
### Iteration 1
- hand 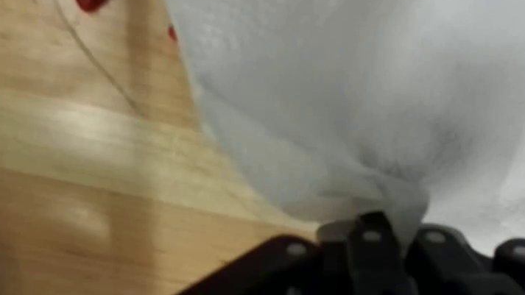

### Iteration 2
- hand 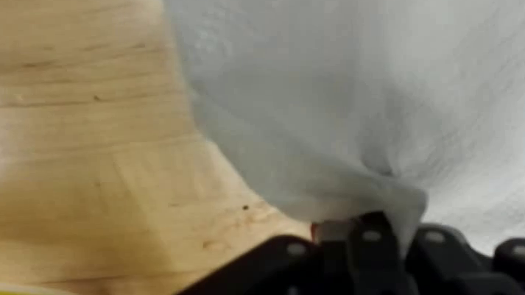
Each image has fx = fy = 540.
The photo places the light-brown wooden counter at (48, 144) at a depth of 0.178 metres.
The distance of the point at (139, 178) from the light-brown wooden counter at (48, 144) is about 0.031 metres.
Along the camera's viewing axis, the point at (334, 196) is 0.153 metres out.
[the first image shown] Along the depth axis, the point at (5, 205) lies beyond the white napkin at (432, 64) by 0.025 metres.
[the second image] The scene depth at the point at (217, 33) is 0.154 metres.
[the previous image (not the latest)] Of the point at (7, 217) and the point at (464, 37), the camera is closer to the point at (464, 37).
